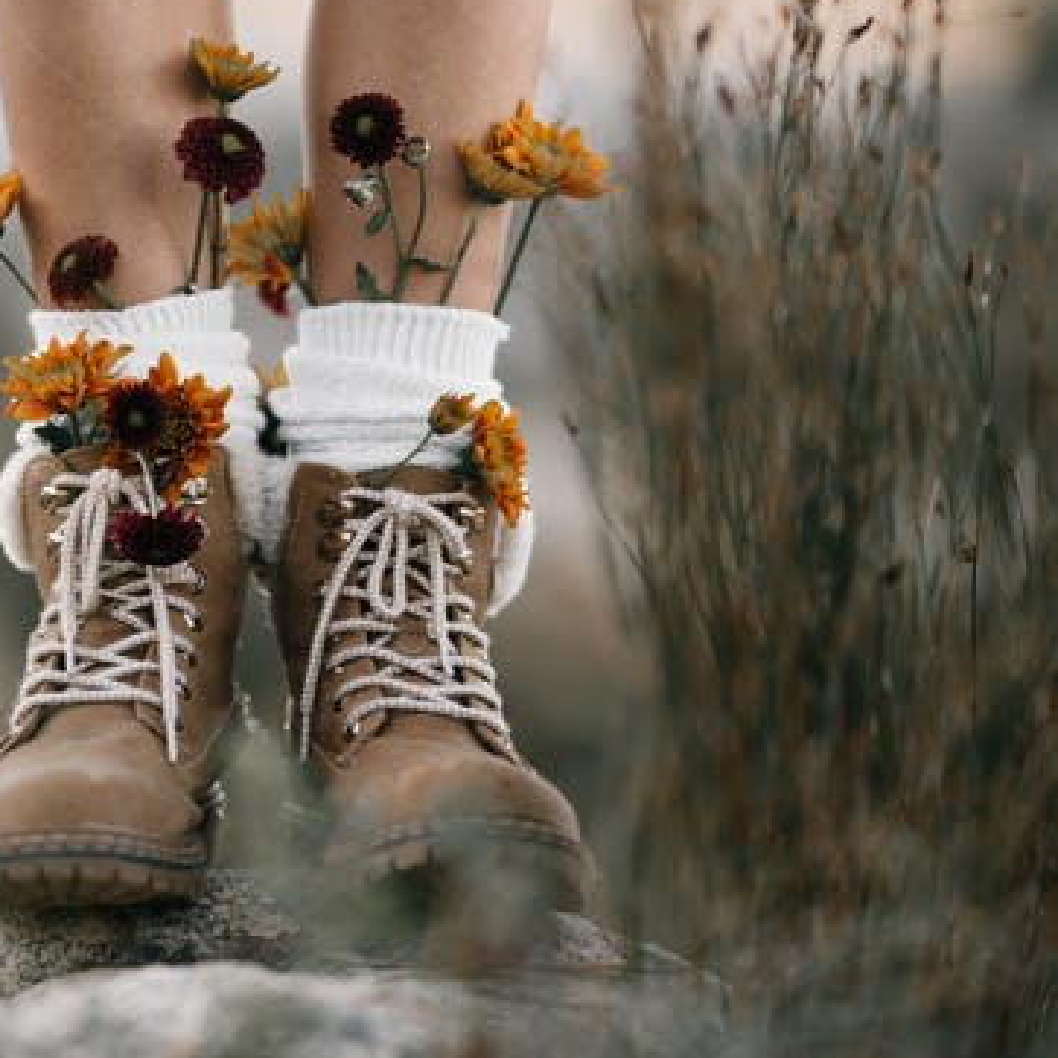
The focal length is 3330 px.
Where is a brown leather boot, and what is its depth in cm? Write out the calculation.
Position in the image: (103, 706)
Edges: (62, 904), (214, 456)
Apparent span = √((214 − 62)² + (904 − 456)²) = 473 px
Actual span ≈ 18.1 cm
Distance = focal length × actual span ÷ apparent span = 3330 × 18.1 ÷ 473 = 127.4 cm
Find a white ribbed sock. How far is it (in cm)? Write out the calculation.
Position in the image: (383, 403)
Edges: (298, 324), (531, 540)
Apparent span = √((531 − 298)² + (540 − 324)²) = 318 px
Actual span ≈ 12.4 cm
Distance = focal length × actual span ÷ apparent span = 3330 × 12.4 ÷ 318 = 129.8 cm
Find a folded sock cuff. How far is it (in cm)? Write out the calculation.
Position in the image: (403, 339)
Edges: (298, 330), (496, 345)
Apparent span = √((496 − 298)² + (345 − 330)²) = 199 px
Actual span ≈ 7.8 cm
Distance = focal length × actual span ÷ apparent span = 3330 × 7.8 ÷ 199 = 130.5 cm
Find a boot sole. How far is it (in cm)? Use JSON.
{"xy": [65, 875], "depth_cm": 120.2}
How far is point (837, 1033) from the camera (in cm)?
95.9
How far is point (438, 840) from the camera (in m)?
1.19
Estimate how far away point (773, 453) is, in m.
1.13
